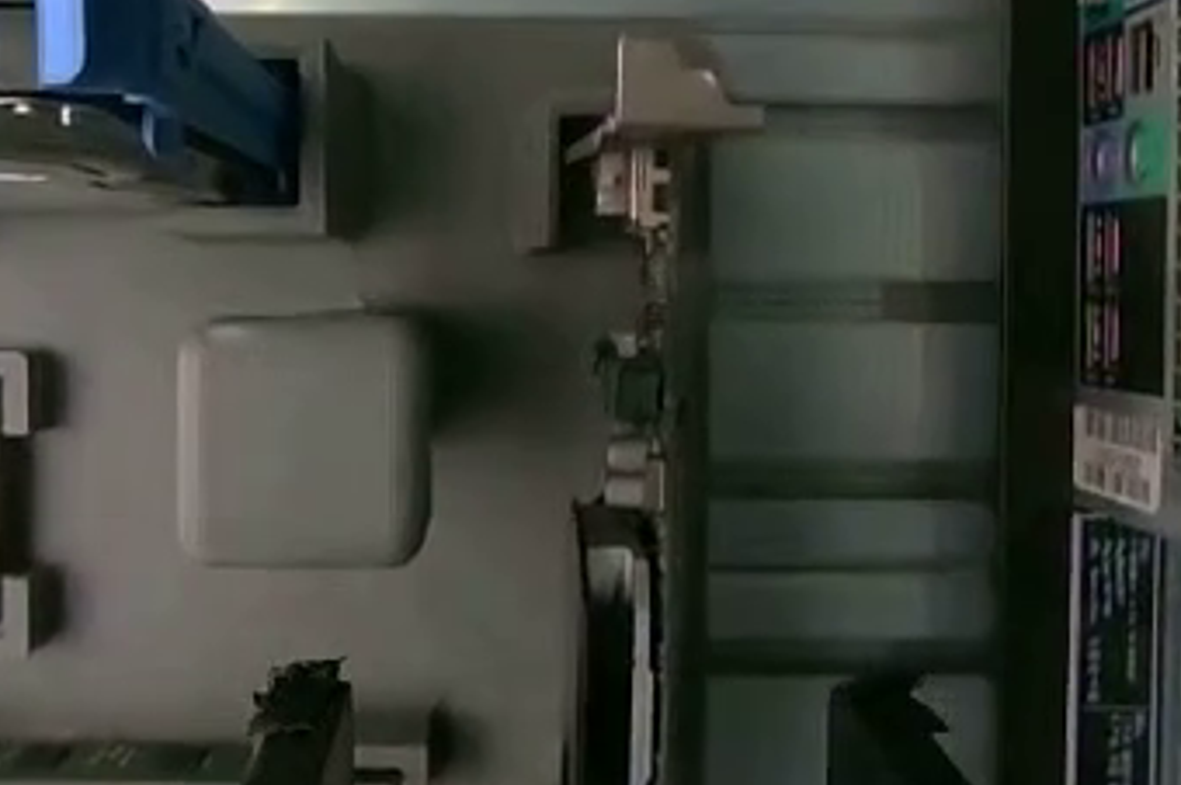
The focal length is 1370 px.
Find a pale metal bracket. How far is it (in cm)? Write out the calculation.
Position in the image: (654, 126)
Opposite edges: (655, 39), (669, 139)
Span in the image = √((669 - 655)² + (139 - 39)²) = 101 px
Real span ≈ 1.3 cm
Distance from the camera = focal length × real span / span in the image = 1370 × 1.3 / 101 = 17.6 cm
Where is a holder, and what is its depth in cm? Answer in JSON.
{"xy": [449, 244], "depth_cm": 29.9}
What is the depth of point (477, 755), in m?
0.301
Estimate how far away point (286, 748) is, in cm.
12.9
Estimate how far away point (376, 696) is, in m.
0.300
